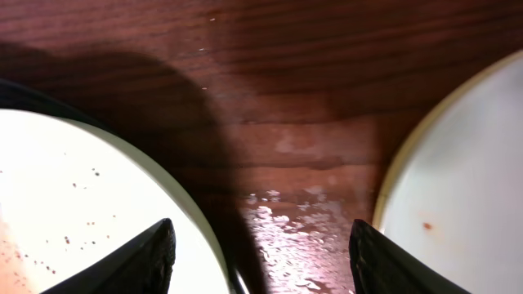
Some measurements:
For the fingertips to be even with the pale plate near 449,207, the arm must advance 1.5 in.
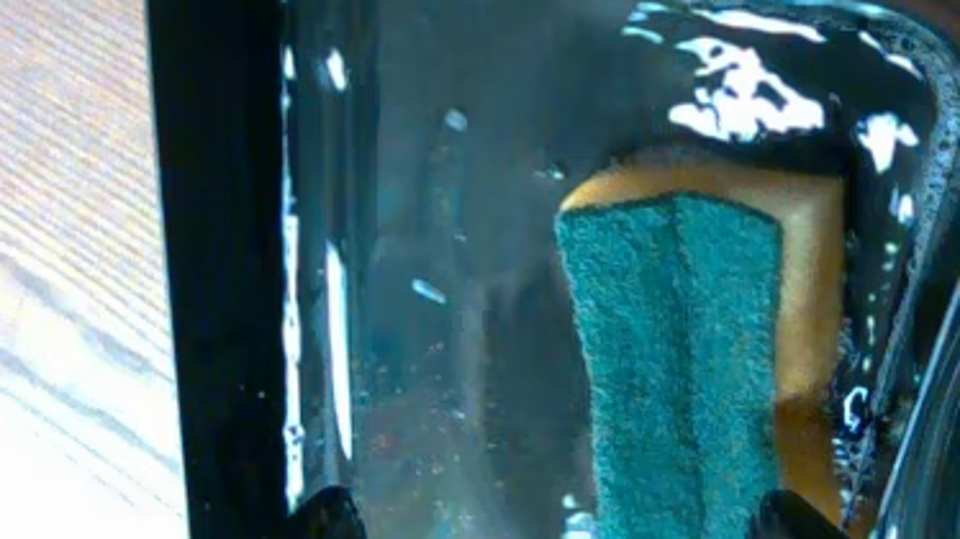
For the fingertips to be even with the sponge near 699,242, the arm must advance 2.9 in.
